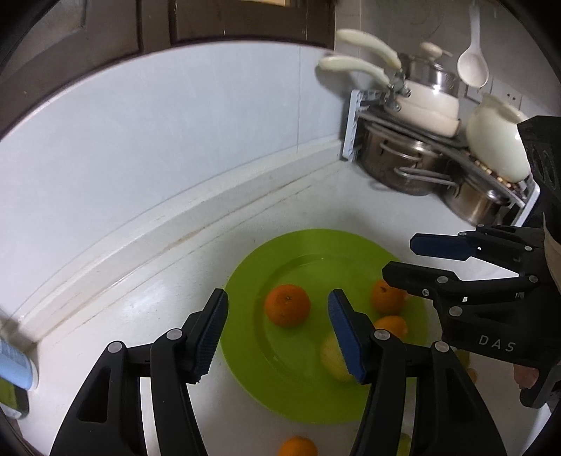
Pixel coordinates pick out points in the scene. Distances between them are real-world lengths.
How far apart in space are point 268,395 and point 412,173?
36.9cm

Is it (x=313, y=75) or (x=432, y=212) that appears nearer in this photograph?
(x=313, y=75)

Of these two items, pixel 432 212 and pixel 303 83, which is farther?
pixel 432 212

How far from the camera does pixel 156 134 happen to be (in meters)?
0.195

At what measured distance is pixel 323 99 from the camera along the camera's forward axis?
0.336 meters

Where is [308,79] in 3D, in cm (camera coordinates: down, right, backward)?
(-26.4, 5.0, -28.5)

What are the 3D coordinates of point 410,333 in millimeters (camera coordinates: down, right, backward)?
(99, 137, -176)

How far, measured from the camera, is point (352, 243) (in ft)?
0.855

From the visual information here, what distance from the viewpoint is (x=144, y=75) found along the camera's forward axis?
14.2 centimetres

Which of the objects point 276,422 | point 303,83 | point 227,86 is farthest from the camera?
point 303,83

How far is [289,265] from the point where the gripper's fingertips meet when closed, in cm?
11.9

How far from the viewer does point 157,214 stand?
0.821 feet

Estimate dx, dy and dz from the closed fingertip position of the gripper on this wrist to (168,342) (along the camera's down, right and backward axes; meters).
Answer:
(0.006, -0.043, 0.061)

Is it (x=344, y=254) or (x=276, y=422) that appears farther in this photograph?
(x=344, y=254)

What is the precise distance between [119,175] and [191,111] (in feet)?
0.370

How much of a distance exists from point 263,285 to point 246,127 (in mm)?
215

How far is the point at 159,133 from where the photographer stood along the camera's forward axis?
197 mm

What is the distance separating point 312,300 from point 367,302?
0.207ft

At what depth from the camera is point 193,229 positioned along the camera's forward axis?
29.3cm

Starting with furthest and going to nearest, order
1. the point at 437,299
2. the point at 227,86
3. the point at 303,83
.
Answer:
the point at 303,83 > the point at 227,86 > the point at 437,299

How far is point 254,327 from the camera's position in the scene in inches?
7.67

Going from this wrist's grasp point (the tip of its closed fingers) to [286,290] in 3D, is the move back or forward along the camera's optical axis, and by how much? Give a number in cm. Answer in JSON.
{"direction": "forward", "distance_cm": 6.1}

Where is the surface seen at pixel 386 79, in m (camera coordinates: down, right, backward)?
(-0.279, 0.191, -0.267)

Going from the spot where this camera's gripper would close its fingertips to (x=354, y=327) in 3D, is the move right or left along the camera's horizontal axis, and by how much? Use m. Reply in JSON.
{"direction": "right", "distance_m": 0.033}

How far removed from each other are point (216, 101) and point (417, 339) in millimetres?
354

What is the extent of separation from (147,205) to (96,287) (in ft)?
0.457

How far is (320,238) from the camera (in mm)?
267
